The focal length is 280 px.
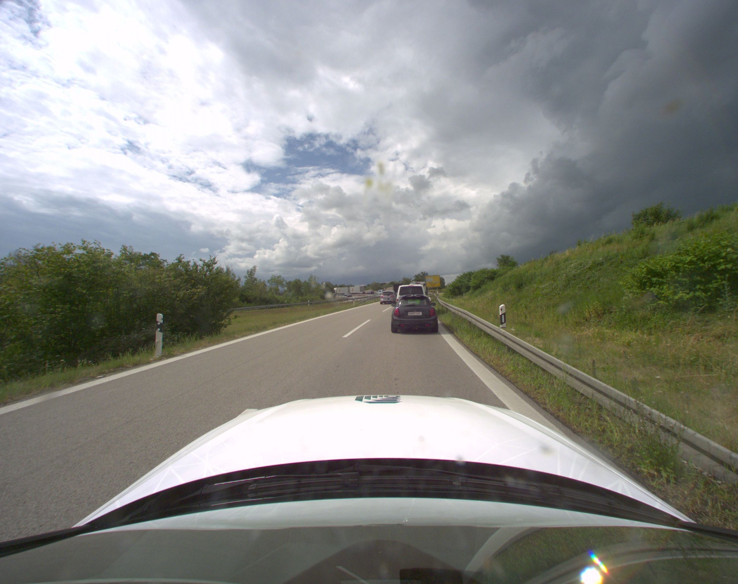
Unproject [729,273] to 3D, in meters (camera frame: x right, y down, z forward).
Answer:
(10.80, -0.50, 8.39)

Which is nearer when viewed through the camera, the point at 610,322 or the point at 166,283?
the point at 610,322

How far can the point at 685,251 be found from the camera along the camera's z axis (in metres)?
8.55

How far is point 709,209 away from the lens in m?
16.2

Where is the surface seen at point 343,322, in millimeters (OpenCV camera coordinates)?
(-1594, 1646, 14217)

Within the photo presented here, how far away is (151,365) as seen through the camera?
20.5ft

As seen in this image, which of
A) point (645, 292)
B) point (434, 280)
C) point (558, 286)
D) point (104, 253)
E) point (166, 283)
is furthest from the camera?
point (434, 280)

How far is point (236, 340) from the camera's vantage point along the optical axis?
9.56m

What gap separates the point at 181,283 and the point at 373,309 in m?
14.1

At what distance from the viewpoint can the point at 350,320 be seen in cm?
1555

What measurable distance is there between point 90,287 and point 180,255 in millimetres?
5214

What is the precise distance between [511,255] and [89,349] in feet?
214

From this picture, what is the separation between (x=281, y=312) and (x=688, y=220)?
133 ft

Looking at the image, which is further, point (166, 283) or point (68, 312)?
point (166, 283)

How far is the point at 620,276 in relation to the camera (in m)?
12.4

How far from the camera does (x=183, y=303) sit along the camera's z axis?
603 inches

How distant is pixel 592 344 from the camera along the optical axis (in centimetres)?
703

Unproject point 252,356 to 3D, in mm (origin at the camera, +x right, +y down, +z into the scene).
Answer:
(-3040, 1626, 6896)

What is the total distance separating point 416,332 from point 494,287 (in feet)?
86.6

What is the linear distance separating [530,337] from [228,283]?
1699cm

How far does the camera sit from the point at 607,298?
38.4 feet

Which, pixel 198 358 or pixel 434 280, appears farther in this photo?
pixel 434 280

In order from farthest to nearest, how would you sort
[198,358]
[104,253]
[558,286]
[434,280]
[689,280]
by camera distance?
1. [434,280]
2. [558,286]
3. [104,253]
4. [689,280]
5. [198,358]
